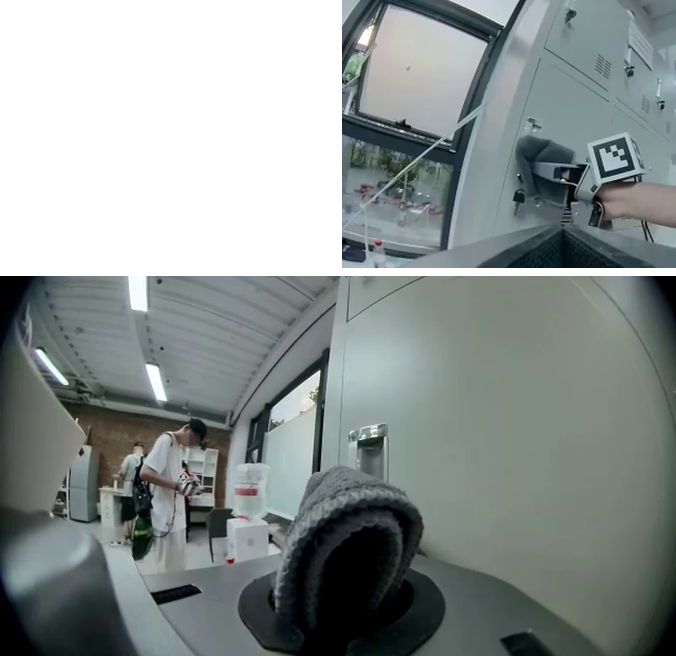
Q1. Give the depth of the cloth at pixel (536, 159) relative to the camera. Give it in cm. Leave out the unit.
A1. 31.9

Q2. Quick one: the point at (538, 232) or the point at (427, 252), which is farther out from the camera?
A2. point at (427, 252)

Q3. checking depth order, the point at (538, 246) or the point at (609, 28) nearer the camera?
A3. point at (538, 246)

